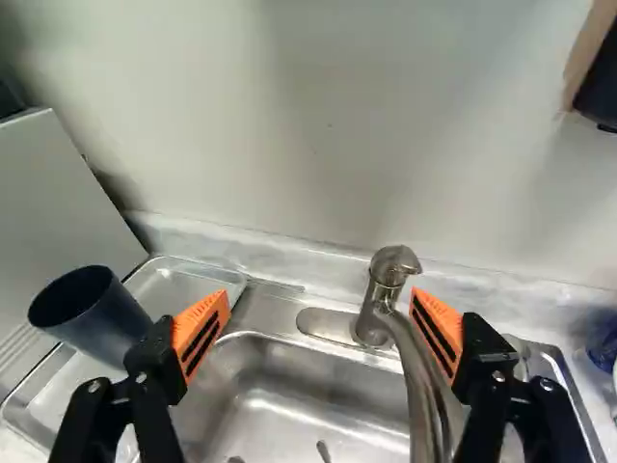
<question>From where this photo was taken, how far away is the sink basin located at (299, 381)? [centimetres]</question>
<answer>44.7 cm or so.</answer>
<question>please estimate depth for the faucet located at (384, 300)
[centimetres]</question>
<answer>It's 29.3 cm away.</answer>
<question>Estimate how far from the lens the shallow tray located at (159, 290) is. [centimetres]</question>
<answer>Close to 46.8 cm.</answer>
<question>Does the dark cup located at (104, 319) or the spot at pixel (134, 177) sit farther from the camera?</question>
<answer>The spot at pixel (134, 177), it's more distant.</answer>
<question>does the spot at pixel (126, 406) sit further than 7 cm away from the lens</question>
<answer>Yep.</answer>
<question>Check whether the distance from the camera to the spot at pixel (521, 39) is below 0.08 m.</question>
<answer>Nope.</answer>
